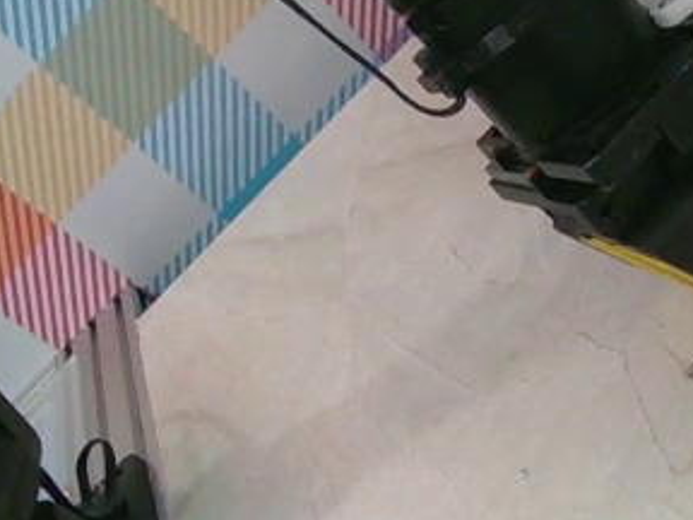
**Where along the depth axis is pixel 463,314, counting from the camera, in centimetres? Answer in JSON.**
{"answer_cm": 44.6}

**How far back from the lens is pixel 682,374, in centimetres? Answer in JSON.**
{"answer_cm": 34.0}

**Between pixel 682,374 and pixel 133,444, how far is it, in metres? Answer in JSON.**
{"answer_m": 0.359}

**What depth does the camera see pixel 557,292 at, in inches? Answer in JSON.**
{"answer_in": 16.2}

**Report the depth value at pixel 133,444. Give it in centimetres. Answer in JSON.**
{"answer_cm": 58.4}

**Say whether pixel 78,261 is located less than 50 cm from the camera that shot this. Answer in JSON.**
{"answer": false}

